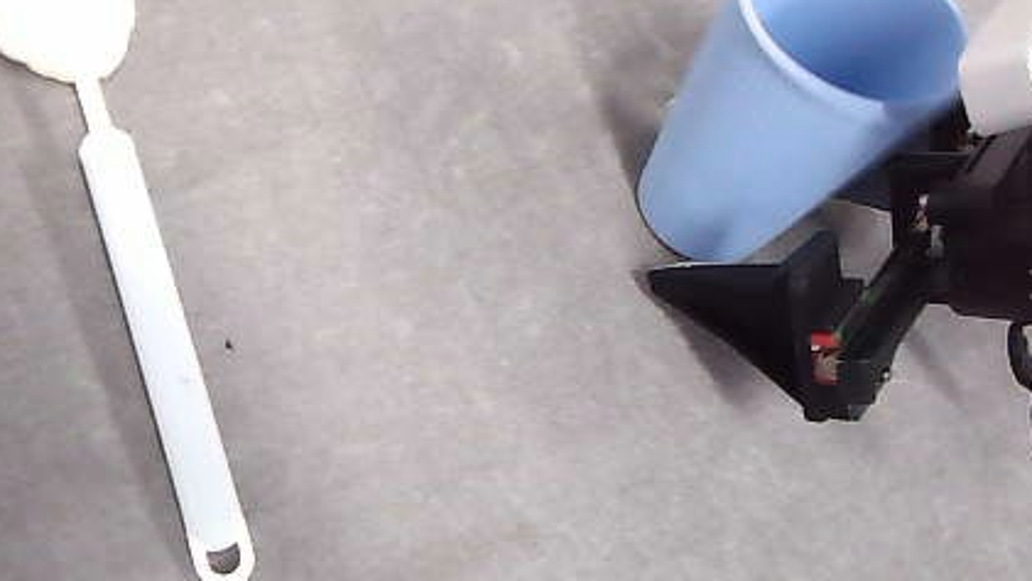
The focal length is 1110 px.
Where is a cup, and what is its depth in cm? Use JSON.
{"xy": [783, 106], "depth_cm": 36.2}
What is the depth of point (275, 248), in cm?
41.1
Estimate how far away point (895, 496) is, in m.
0.426
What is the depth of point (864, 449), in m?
0.431
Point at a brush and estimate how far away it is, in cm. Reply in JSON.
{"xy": [140, 278], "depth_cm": 37.8}
